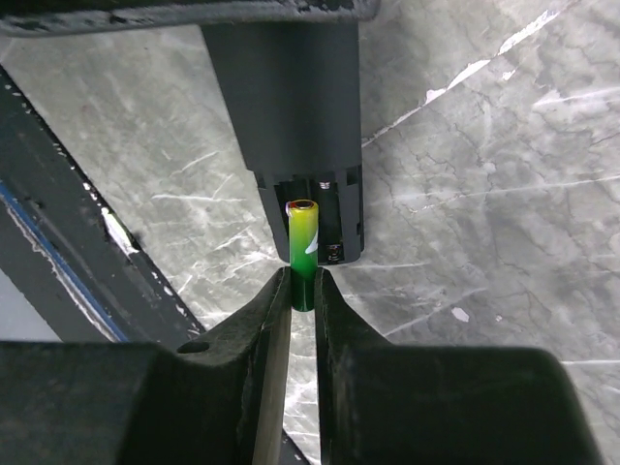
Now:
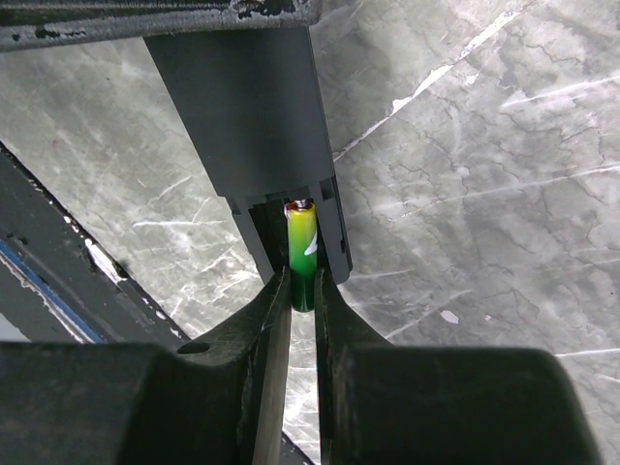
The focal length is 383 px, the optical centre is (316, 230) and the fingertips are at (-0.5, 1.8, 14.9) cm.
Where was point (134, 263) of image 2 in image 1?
[148, 236]
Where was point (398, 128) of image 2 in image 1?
[429, 119]
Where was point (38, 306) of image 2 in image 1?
[46, 272]
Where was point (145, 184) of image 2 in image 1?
[170, 156]
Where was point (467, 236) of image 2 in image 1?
[486, 233]
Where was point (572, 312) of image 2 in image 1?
[585, 318]
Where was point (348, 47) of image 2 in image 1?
[388, 35]
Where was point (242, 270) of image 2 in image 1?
[256, 251]
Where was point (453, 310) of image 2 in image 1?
[465, 308]
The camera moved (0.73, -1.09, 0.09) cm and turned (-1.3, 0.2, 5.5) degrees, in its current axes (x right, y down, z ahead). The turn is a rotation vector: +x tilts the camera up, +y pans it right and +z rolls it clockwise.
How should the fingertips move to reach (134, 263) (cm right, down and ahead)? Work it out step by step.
Match in image 1: (148, 236)
Lens distortion: small
Corrected for the turn = (148, 236) rotated by (1.3, -0.2, -5.5) degrees = (147, 243)
Disparity in y = 243 - 263 = -20 px
Pixels from centre = 243 - 230 = 13 px
Depth = (focal length * move down - pixels from centre * move ahead) / disparity = (383 * (-1.09) - 13 * 0.09) / (-20) = (-417.47 - 1.17) / (-20) = -418.64 / (-20) = 20.9 cm
Right of the camera ~ -10.1 cm
Down from the camera ~ 1.8 cm
From the fingertips = (right, down, depth) - fingertips = (-10.1, 1.8, 20.9) - (-0.5, 1.8, 14.9) = (-9.6, 0.0, 6.0) cm
Between the fingers? no
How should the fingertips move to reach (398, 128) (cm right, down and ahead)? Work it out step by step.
Match in image 1: (429, 119)
Lens distortion: small
Corrected for the turn = (429, 119) rotated by (1.3, -0.2, -5.5) degrees = (417, 99)
Disparity in y = 99 - 128 = -29 px
Pixels from centre = 99 - 230 = -131 px
Depth = (focal length * move down - pixels from centre * move ahead) / disparity = (383 * (-1.09) - (-131) * 0.09) / (-29) = (-417.47 - (-11.79)) / (-29) = -405.68 / (-29) = 14.0 cm
Right of the camera = (x - centre x) * depth / focal length = (398 - 316) * 14.0 / 383 = 3.0 cm
Down from the camera = (y - centre y) * depth / focal length = (128 - 230) * 14.0 / 383 = -3.7 cm
From the fingertips = (right, down, depth) - fingertips = (3.0, -3.7, 14.0) - (-0.5, 1.8, 14.9) = (3.5, -5.5, -0.9) cm
Between the fingers? no
